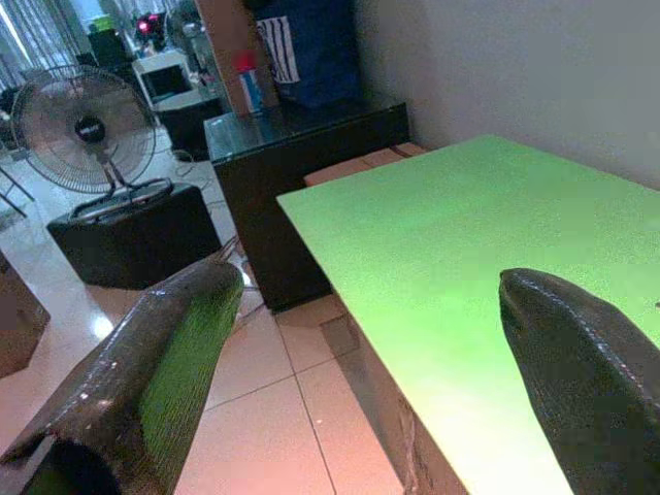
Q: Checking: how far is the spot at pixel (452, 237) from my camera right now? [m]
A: 0.545m.
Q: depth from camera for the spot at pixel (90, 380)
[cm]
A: Looks like 6.2cm.
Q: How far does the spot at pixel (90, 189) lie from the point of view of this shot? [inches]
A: Estimated at 57.1in.
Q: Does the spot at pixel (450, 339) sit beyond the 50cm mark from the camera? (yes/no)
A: No.
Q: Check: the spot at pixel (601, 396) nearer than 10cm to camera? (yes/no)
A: Yes.
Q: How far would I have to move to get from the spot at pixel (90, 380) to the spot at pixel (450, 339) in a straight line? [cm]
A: The distance is about 37.9cm.
